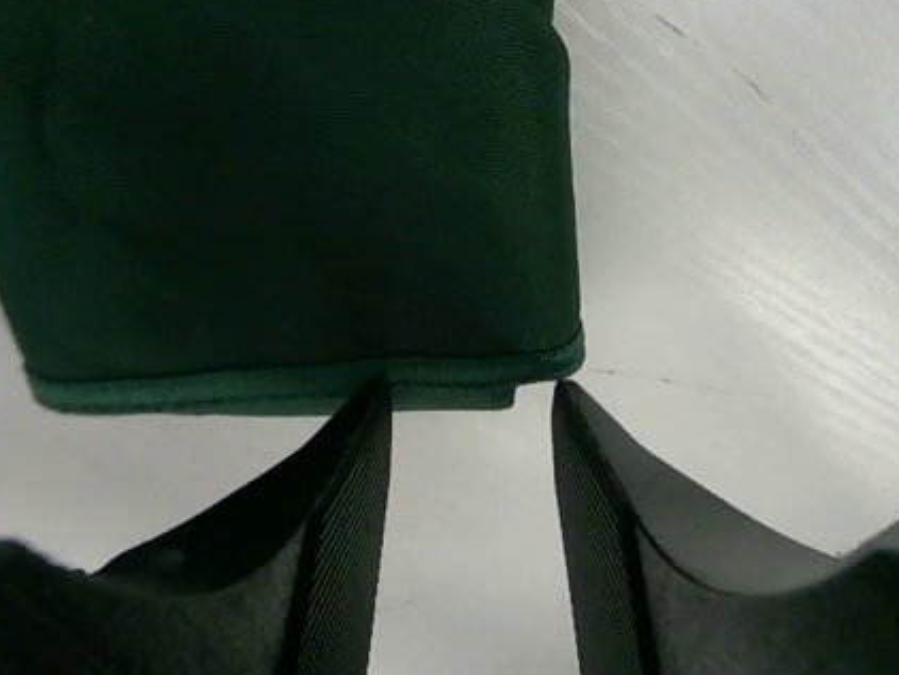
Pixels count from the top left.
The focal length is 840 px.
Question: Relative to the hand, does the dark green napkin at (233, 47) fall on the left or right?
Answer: left

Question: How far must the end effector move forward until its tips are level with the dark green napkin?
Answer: 0.014 m

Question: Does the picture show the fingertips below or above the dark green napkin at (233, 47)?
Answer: below

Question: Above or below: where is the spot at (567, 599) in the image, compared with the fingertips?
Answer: below

